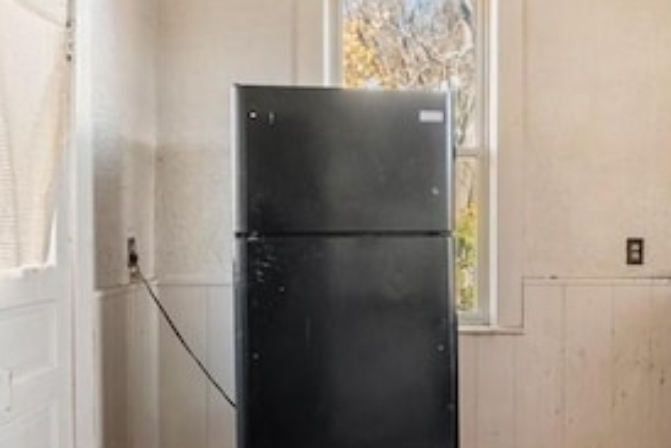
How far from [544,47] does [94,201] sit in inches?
79.3

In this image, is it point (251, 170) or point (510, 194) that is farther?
point (510, 194)

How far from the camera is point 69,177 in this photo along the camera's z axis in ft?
8.46

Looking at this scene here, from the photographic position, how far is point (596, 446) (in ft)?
11.4

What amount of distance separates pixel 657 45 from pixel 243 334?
2253mm

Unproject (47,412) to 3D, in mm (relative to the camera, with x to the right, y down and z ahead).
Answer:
(-844, 560, 2414)

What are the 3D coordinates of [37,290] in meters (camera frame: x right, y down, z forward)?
(-0.84, 0.19, 2.36)

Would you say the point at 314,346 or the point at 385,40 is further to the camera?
the point at 385,40

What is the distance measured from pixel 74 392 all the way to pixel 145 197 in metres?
1.07

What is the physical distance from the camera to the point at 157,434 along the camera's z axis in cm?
354

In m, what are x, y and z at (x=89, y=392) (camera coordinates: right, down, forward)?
(-0.81, 0.56, 2.70)

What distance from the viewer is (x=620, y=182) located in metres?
3.52

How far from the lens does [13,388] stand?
218cm

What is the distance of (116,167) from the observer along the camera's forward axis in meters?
3.07

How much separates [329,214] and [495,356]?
1256mm

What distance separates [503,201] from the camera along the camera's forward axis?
138 inches

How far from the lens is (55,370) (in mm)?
2459

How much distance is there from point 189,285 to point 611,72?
207 cm

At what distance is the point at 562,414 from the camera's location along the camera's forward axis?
3476mm

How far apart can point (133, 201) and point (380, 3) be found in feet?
4.62

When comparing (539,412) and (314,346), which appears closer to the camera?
(314,346)
